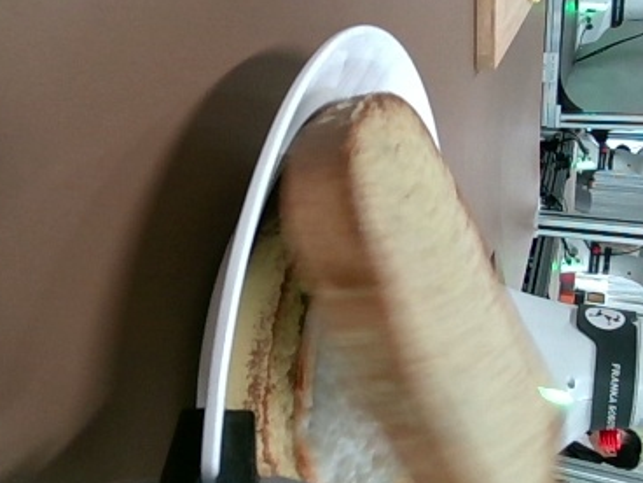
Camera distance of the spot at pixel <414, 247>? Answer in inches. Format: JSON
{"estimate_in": 7.1}
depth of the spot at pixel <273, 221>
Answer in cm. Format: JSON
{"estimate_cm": 17.8}
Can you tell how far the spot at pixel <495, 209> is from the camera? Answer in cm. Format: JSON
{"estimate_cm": 78.3}
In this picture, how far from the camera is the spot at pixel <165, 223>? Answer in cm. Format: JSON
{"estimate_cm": 17.0}
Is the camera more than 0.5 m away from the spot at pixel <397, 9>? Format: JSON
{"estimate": false}
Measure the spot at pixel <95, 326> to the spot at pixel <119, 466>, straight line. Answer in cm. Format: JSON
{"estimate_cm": 3.9}
